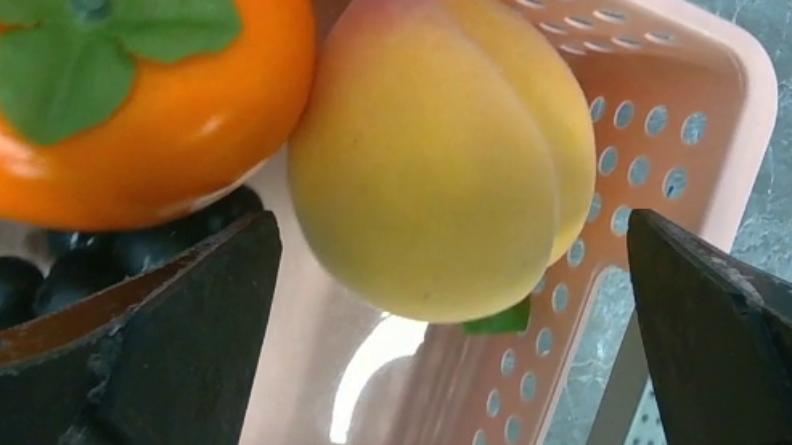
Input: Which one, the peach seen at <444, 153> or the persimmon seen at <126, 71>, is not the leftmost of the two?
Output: the peach
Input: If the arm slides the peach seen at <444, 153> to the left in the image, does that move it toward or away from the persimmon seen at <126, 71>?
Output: toward
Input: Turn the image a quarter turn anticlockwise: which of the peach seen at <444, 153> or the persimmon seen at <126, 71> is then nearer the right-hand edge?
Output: the peach
